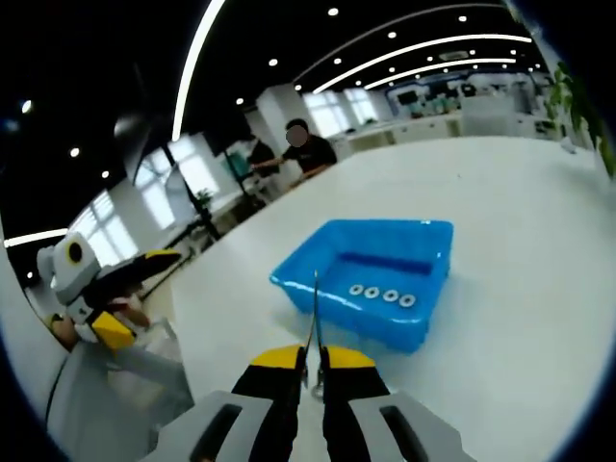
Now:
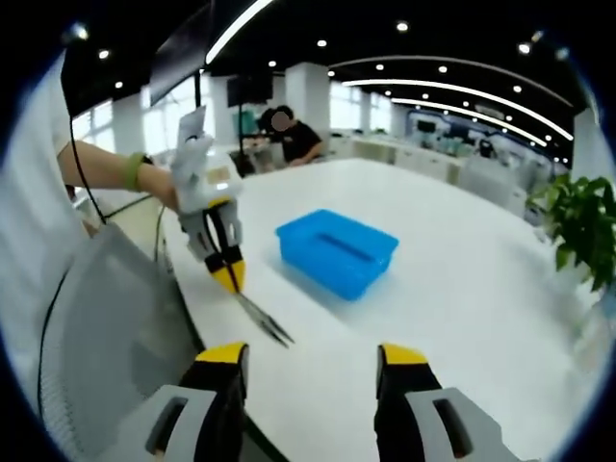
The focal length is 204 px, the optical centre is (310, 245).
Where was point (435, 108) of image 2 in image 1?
[406, 77]
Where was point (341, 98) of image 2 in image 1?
[319, 107]
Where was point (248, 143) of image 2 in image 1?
[250, 183]
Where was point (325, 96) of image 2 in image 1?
[304, 111]
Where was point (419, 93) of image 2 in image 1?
[385, 70]
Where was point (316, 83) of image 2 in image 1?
[289, 102]
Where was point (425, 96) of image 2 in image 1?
[392, 70]
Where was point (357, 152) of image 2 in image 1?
[357, 148]
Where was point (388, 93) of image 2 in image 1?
[359, 83]
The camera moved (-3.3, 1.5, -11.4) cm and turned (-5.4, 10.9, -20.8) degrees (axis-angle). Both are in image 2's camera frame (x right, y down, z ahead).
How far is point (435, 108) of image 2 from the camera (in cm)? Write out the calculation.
Same point in image 1: (406, 77)
Lens distortion: too large to triangulate
Depth ≈ 381.5 cm
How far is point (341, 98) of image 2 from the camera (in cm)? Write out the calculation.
Same point in image 1: (319, 107)
Lens distortion: too large to triangulate
Depth ≈ 401.7 cm
